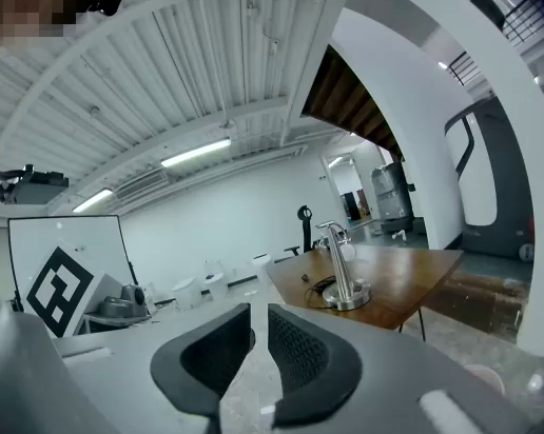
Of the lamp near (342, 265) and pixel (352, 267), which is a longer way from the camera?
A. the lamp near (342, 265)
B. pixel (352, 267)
B
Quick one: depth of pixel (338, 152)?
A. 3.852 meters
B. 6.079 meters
A
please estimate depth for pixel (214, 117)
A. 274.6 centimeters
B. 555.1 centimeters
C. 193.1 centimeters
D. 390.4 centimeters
C
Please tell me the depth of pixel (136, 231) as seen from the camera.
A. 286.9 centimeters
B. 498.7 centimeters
A
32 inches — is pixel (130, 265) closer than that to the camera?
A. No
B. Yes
A
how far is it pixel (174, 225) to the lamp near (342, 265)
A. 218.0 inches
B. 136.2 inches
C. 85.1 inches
B
